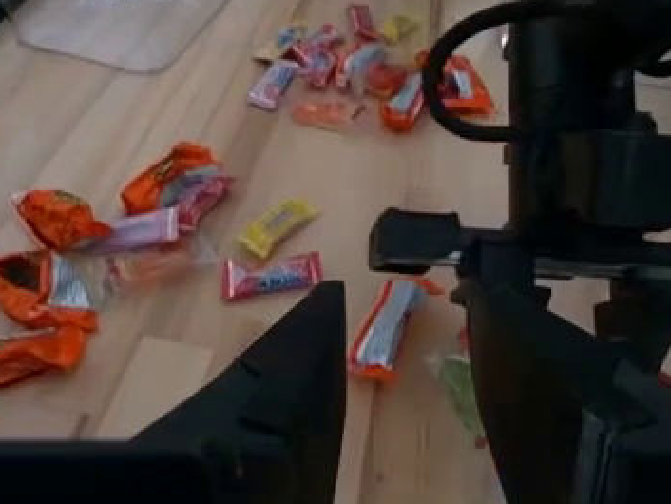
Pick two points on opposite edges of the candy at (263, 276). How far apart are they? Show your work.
Actual span ≈ 5.9 cm
Endpoints: (223, 280), (320, 271)
Apparent span = sqrt((320 - 223)^2 + (280 - 271)^2) = 97 px
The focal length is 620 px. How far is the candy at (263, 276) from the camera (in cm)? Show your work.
Distance from the camera = focal length * actual span / apparent span = 620 * 5.9 / 97 = 37.7 cm
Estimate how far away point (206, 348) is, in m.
0.349
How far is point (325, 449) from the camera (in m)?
0.080
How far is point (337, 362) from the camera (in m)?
0.085
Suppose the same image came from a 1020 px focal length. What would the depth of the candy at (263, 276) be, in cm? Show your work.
Distance from the camera = focal length * actual span / apparent span = 1020 * 5.9 / 97 = 62.0 cm
